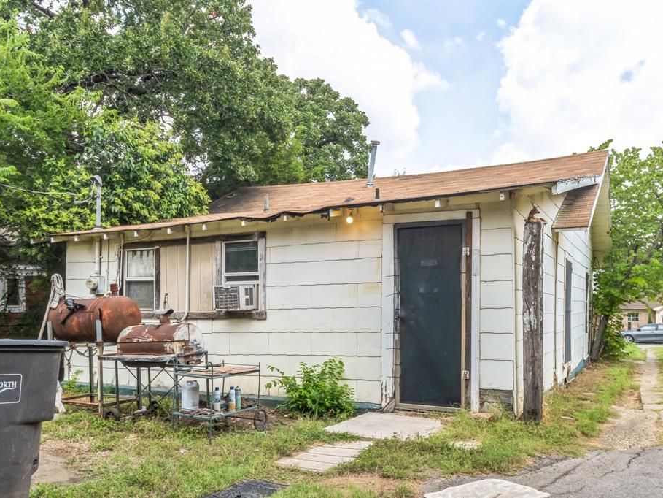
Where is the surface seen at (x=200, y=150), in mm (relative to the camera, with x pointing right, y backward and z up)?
(-3873, -16813, 2909)

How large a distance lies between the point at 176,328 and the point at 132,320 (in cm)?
124

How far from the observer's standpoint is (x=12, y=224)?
11.6 meters

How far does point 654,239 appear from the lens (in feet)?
47.2

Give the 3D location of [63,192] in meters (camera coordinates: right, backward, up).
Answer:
(-5.35, -11.27, 1.13)

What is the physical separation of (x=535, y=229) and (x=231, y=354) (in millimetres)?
4518

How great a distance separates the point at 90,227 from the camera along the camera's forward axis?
11.1m

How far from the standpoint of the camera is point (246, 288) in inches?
314

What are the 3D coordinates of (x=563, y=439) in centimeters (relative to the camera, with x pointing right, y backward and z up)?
(228, -562, -188)

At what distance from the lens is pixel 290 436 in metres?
5.72

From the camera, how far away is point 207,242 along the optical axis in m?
8.40

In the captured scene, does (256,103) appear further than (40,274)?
Yes

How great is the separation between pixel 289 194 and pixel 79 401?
7048mm

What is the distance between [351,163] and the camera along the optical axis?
77.5 feet

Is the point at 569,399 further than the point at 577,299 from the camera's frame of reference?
No

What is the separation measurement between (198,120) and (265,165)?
2.91 meters

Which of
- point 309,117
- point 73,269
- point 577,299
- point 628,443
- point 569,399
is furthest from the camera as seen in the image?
point 309,117

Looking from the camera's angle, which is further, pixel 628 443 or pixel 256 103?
pixel 256 103

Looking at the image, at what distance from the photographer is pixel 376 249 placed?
23.6ft

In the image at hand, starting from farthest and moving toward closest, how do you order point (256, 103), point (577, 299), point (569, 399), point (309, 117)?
point (309, 117)
point (256, 103)
point (577, 299)
point (569, 399)

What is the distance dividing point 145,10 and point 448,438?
603 inches

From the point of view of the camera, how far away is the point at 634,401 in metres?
8.53

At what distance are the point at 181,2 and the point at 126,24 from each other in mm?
1719
